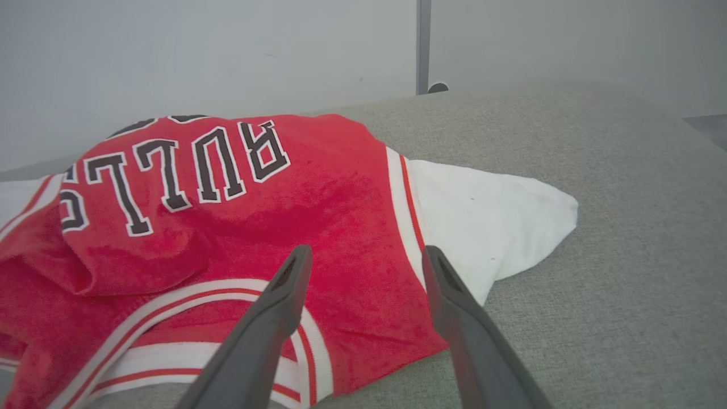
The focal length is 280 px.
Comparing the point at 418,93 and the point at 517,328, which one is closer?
the point at 517,328

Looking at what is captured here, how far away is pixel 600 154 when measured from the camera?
0.235m

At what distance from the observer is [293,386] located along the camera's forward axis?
14.1 cm

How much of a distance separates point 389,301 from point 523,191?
120 millimetres

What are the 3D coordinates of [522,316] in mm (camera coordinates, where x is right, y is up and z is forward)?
(90, -52, 157)

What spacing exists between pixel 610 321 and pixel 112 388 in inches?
11.29

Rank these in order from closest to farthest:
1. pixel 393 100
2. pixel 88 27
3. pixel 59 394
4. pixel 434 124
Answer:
pixel 59 394, pixel 434 124, pixel 393 100, pixel 88 27

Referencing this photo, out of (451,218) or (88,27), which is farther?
(88,27)

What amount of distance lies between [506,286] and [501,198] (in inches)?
2.34

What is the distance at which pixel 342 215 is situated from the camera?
0.188m

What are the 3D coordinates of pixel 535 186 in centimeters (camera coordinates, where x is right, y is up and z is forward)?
(11.9, 2.7, 19.2)

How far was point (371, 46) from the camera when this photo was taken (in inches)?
18.70

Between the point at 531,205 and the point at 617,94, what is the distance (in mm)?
253

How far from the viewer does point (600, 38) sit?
53.0cm

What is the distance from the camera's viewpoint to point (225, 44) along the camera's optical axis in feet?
1.490

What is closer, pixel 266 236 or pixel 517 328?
pixel 517 328

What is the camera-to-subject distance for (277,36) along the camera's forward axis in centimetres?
45.2

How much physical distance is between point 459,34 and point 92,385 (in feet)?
2.202

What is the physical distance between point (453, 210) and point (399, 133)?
12.7 centimetres

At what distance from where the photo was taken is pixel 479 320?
7.4 cm

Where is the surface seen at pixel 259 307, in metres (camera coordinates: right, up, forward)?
(-0.029, -0.023, 0.078)

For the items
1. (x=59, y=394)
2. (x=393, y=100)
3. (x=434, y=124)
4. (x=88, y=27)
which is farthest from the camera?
(x=88, y=27)

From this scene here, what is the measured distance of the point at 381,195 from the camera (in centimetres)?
18.4
